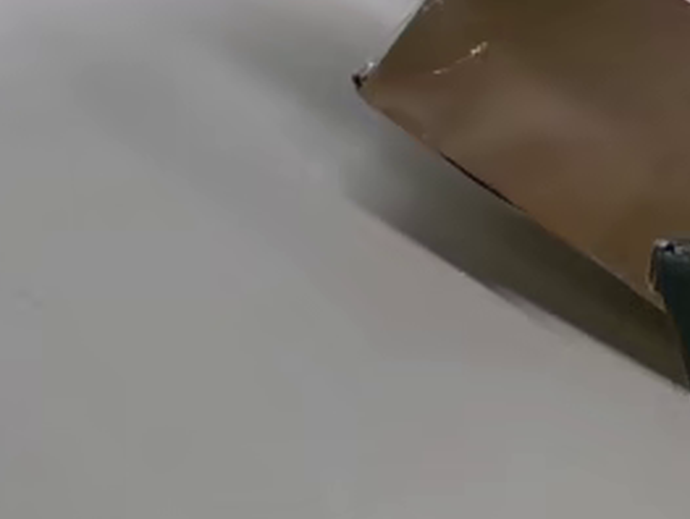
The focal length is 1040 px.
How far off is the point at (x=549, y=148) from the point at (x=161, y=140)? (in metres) 0.116 m.
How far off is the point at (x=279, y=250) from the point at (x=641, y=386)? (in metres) 0.103 m.
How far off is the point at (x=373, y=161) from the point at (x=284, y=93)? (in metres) 0.042 m.
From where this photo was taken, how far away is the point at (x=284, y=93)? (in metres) 0.347 m.
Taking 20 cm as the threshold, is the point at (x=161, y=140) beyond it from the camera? Yes.
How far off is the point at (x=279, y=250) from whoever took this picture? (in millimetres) 295 mm.
